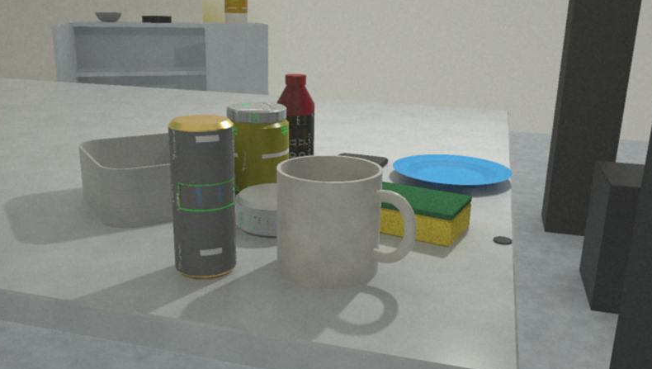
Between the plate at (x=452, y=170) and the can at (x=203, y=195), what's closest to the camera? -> The can
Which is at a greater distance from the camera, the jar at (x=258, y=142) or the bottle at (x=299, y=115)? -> The bottle
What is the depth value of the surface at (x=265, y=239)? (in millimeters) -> 608 millimetres
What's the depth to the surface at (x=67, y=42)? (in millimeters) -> 2043 millimetres
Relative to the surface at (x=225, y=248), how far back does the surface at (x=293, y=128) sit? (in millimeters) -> 331 millimetres
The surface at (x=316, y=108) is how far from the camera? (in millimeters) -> 1374 millimetres
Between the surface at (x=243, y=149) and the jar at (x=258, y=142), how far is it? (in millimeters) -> 21 millimetres
